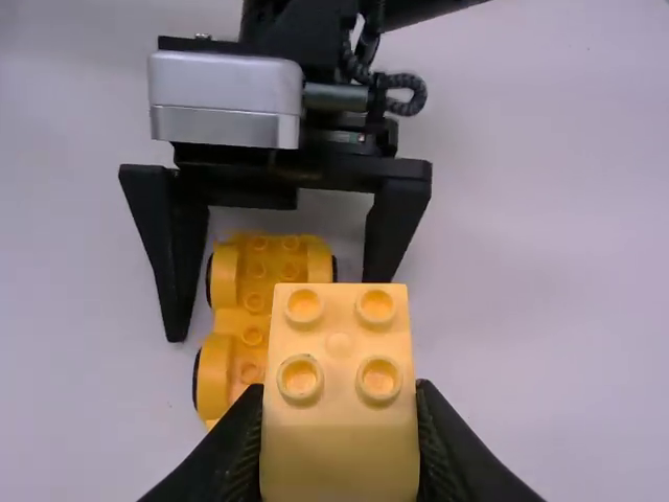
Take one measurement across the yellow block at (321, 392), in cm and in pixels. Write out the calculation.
Actual size ≈ 3.2 cm
Edge pixels: (264, 392), (414, 392)
Size in pixels = 414 − 264 = 150 px
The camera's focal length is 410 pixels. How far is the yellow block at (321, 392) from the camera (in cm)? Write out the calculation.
Depth = focal length × actual size ÷ size in pixels = 410 × 3.2 ÷ 150 = 8.7 cm
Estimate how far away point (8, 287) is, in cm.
20.4
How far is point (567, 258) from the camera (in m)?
0.248
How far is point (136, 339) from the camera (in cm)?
19.7
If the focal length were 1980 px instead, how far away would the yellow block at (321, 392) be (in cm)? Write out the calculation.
Depth = focal length × actual size ÷ size in pixels = 1980 × 3.2 ÷ 150 = 42.2 cm
